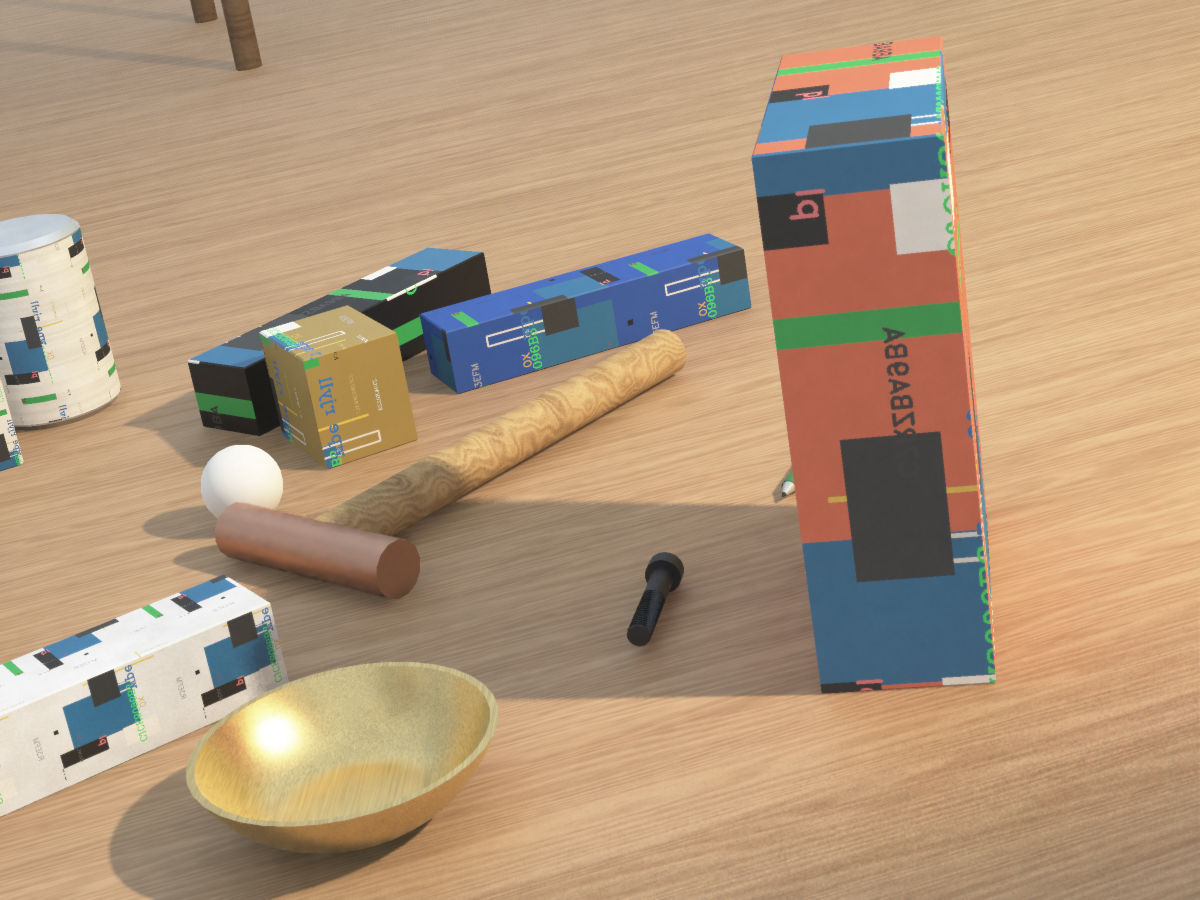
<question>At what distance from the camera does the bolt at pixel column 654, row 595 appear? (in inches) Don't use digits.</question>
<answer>thirty-four inches</answer>
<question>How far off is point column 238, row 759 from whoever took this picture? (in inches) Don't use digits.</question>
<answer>thirty inches</answer>
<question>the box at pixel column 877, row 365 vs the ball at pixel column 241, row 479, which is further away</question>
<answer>the ball</answer>
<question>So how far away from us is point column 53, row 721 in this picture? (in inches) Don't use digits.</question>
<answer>thirty-one inches</answer>
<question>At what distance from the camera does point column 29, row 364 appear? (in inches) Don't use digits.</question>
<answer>forty-seven inches</answer>
